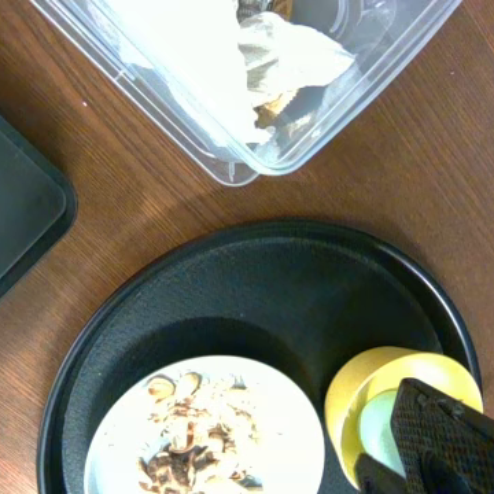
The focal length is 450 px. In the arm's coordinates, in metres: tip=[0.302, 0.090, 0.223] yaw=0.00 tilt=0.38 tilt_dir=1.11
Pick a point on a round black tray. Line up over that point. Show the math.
Round black tray: at (291, 292)
Where the gripper would land: (123, 256)
Error right in the image ≈ 0.130 m
Error up in the image ≈ -0.029 m
Image right, in the arm's axes = (cos(yaw), sin(yaw)) = (cos(0.00), sin(0.00)) = (1.000, 0.000)
Image up, in the arm's axes = (-sin(yaw), cos(yaw)) = (0.000, 1.000)
Move = error right × image right + error up × image up = 0.130 × (1.000, 0.000) + (-0.029) × (0.000, 1.000) = (0.130, -0.029) m
New position = tip + move = (0.302, 0.090) + (0.130, -0.029) = (0.432, 0.061) m
Distance to move = √(0.130² + (-0.029)²) = 0.133 m
Lined up to begin with (within 0.02 m)? 0.133 ≥ 0.02, so no
